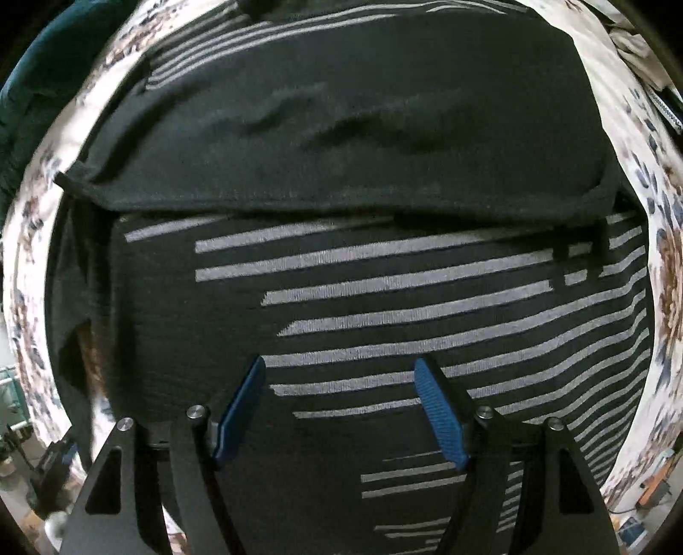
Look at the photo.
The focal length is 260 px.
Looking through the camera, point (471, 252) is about 15.4 cm away.
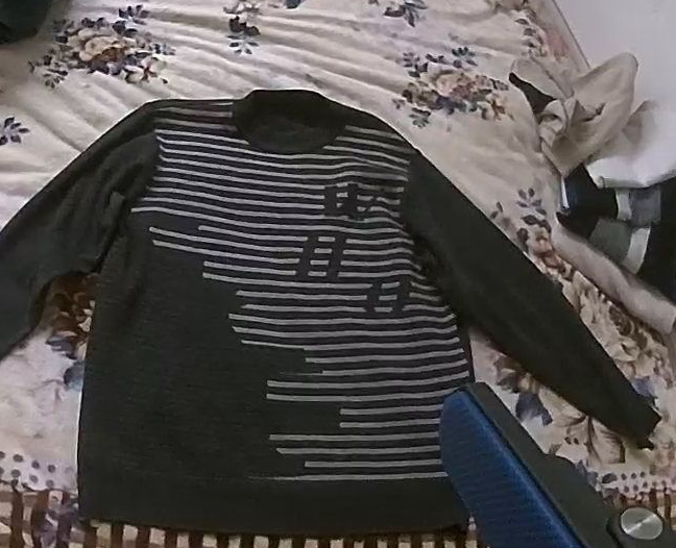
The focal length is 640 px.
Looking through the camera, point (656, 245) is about 97.4 cm away.
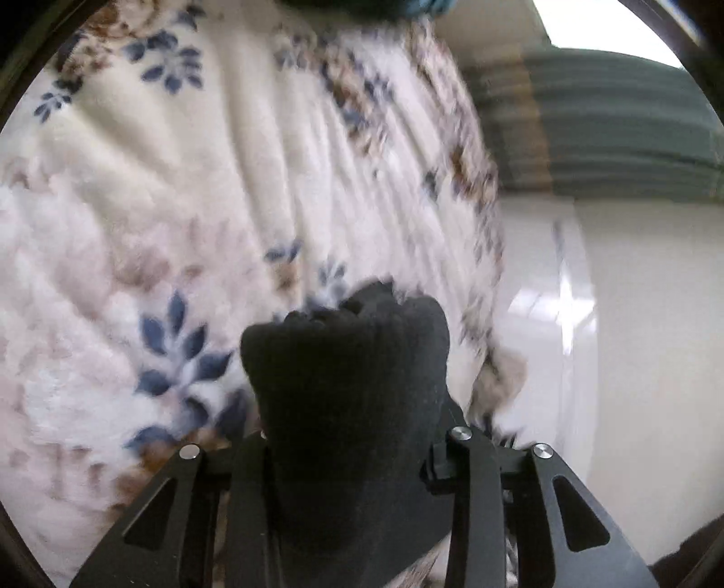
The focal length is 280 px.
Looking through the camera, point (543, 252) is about 113.5 cm away.
